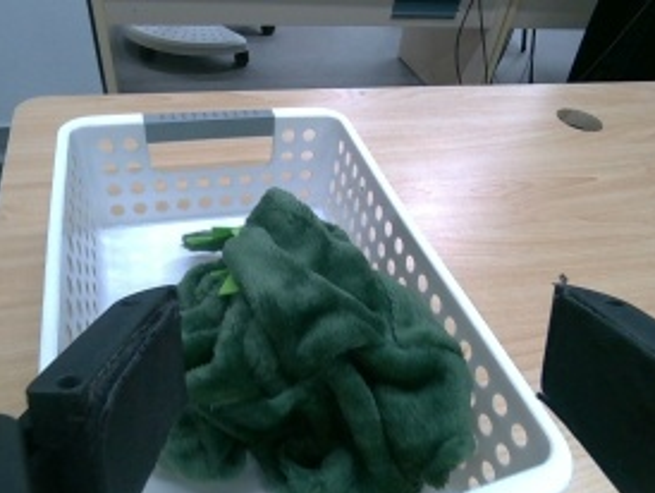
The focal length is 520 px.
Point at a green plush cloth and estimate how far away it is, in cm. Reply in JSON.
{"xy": [331, 372], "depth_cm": 20.9}
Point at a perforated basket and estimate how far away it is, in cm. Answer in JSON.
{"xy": [130, 202], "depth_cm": 33.4}
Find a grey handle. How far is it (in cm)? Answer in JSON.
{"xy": [190, 125], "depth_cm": 31.2}
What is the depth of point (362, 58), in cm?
199.9
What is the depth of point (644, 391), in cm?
7.5
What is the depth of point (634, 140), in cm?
53.0
